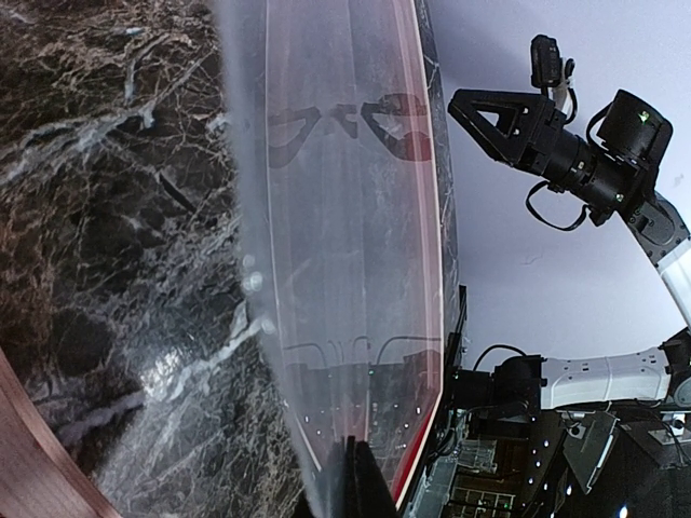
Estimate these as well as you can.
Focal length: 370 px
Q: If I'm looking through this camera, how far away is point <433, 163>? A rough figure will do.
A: 38 cm.
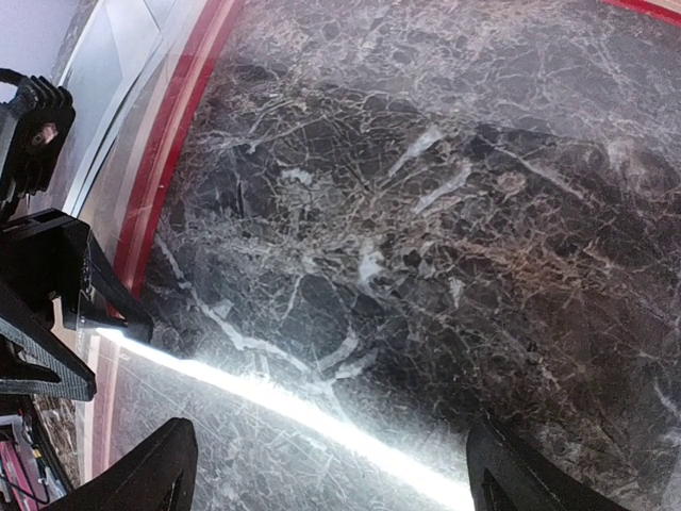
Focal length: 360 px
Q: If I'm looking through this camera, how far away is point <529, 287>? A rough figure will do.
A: 9 cm.
